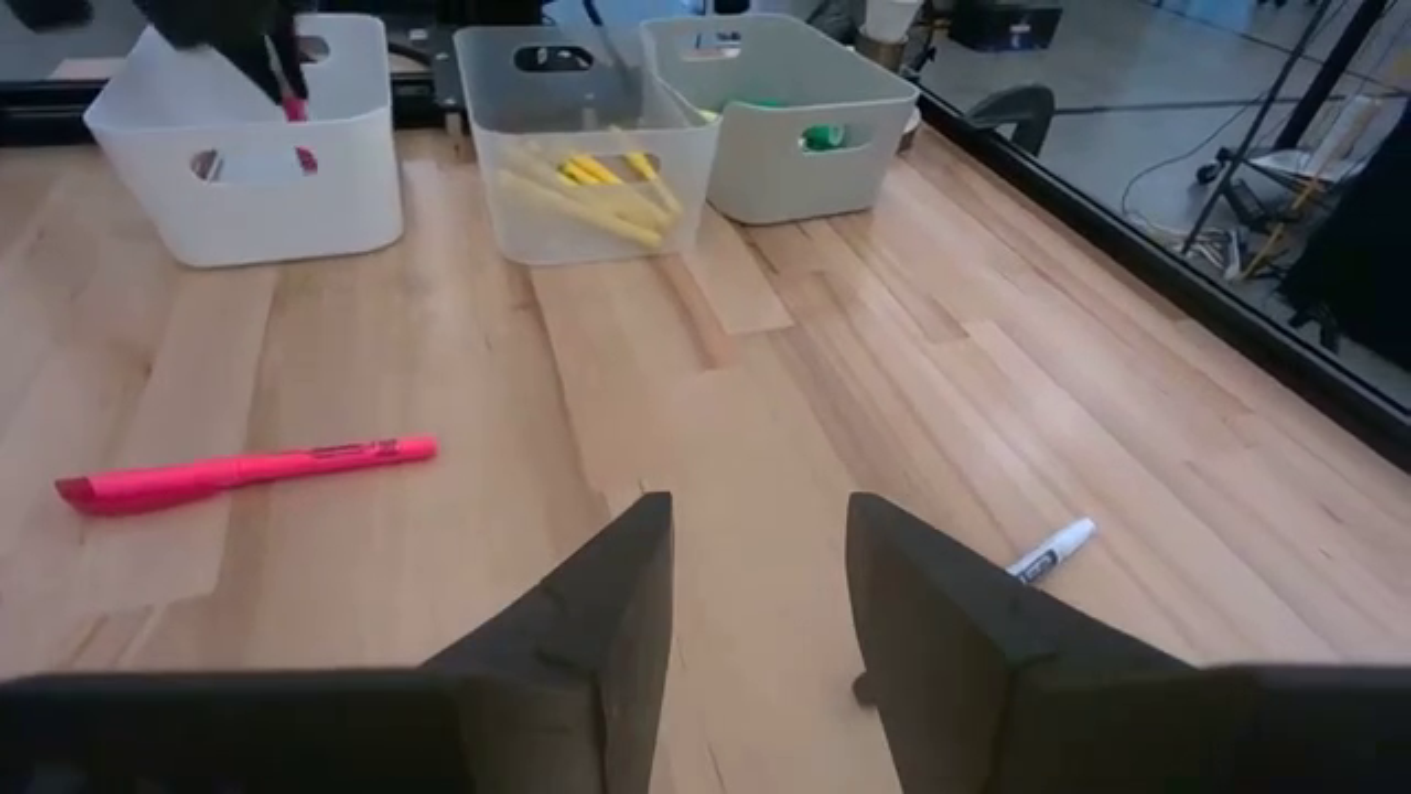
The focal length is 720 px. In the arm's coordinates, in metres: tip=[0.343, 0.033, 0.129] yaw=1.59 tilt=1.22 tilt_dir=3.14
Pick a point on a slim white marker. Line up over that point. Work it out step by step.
Slim white marker: at (1065, 541)
Going straight down, the gripper lands: below the image
Offset right in the image: about 0.148 m
Offset up in the image: about 0.113 m
Image right, in the arm's axes = (cos(yaw), sin(yaw)) = (cos(1.59), sin(1.59)) = (-0.019, 1.000)
Image up, in the arm's axes = (-sin(yaw), cos(yaw)) = (-1.000, -0.019)
Move = offset right * image right + offset up * image up = 0.148 * (-0.019, 1.000) + 0.113 * (-1.000, -0.019) = (-0.116, 0.146) m
Target = tip + move = (0.343, 0.033) + (-0.116, 0.146) = (0.227, 0.179) m
Length of the move = sqrt((-0.116)^2 + 0.146^2) = 0.186 m
Lined up before moving (within 0.02 m)? 0.186 >= 0.02, so no
